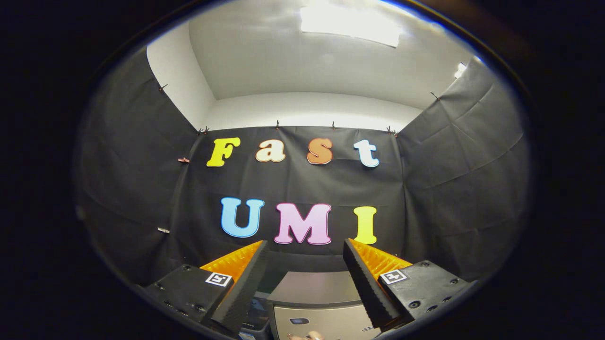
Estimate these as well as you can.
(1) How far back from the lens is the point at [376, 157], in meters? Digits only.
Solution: 1.005
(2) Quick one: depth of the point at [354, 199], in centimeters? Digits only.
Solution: 85.4
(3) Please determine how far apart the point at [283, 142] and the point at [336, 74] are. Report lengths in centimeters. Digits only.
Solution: 183.6
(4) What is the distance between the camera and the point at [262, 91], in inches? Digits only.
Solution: 86.1
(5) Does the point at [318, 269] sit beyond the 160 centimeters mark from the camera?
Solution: No
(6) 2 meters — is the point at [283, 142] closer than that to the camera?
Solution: Yes
